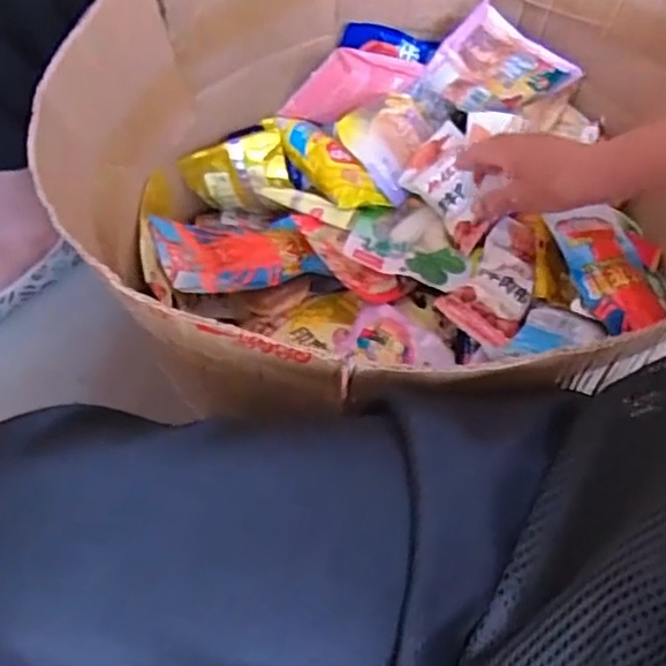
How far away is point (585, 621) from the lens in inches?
9.79

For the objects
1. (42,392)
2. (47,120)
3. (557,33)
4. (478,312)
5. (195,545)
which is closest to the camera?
(195,545)

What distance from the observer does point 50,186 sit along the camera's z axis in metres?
0.435

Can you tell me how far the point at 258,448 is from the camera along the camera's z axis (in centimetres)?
28.2

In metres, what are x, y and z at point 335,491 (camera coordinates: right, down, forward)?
(0.001, 0.061, 0.275)

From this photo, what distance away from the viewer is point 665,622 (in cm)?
23.6

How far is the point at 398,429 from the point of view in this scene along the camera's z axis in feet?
0.985

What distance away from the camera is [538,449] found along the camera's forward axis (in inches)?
11.98

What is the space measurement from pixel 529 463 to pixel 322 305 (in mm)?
387

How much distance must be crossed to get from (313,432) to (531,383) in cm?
14.8

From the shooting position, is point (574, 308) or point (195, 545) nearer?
point (195, 545)

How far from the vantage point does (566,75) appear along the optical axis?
0.694m

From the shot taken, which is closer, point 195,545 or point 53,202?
point 195,545

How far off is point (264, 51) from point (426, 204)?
21.3 cm

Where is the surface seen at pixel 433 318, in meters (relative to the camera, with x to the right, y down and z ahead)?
(0.093, -0.013, 0.655)

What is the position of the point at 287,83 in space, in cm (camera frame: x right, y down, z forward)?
(-4.7, -25.7, 73.3)

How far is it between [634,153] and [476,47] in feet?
0.914

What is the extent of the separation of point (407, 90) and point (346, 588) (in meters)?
0.580

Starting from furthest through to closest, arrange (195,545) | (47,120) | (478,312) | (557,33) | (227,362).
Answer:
(557,33) → (478,312) → (47,120) → (227,362) → (195,545)

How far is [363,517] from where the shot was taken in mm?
271

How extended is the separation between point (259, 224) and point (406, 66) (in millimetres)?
231

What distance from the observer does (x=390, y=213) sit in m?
0.721

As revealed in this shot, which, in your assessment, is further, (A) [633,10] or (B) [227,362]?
(A) [633,10]
